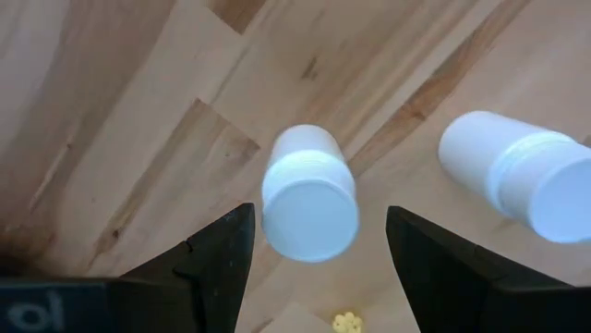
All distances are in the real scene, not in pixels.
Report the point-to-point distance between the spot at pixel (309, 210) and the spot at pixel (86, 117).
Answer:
0.144 meters
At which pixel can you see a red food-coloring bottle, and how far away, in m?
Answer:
no red food-coloring bottle visible
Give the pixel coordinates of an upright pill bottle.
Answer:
(309, 205)
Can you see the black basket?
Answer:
no
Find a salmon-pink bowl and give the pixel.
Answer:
no salmon-pink bowl in this image
